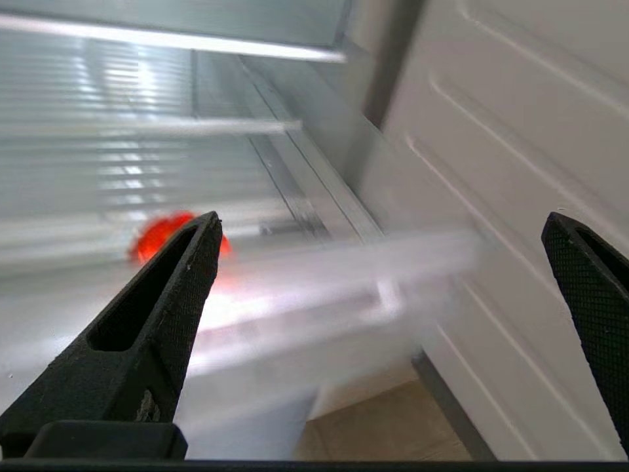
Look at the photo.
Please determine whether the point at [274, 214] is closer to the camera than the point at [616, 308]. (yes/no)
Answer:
no
